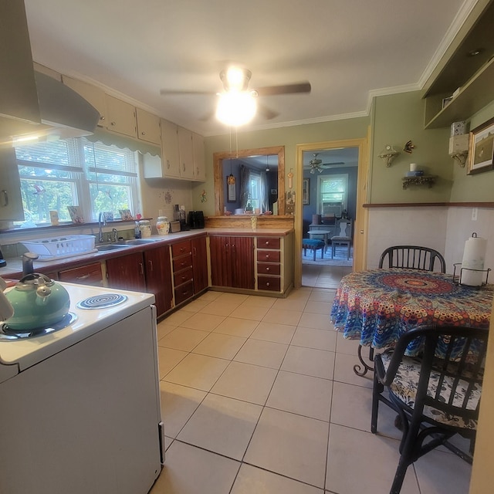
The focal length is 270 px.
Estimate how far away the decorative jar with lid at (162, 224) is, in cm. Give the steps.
Endpoints: (162, 216), (162, 235)
Real size ≈ 25.8 cm
Size in pixels = 235 − 216 = 19 px
Depth = focal length × real size / size in pixels = 270 × 25.8 / 19 = 366.6 cm
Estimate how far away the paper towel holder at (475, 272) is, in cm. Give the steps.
Endpoints: (453, 273), (488, 278)
Real size ≈ 22.2 cm
Size in pixels = √((488 − 453)² + (278 − 273)²) = 35 px
Depth = focal length × real size / size in pixels = 270 × 22.2 / 35 = 171.3 cm
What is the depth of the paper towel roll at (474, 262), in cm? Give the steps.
Endpoints: (475, 232), (470, 286)
Real size ≈ 31.5 cm
Size in pixels = √((475 − 470)² + (286 − 232)²) = 54 px
Depth = focal length × real size / size in pixels = 270 × 31.5 / 54 = 157.5 cm
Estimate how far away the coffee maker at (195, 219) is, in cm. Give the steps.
Endpoints: (196, 210), (196, 229)
Real size ≈ 29.7 cm
Size in pixels = 229 − 210 = 19 px
Depth = focal length × real size / size in pixels = 270 × 29.7 / 19 = 422.1 cm
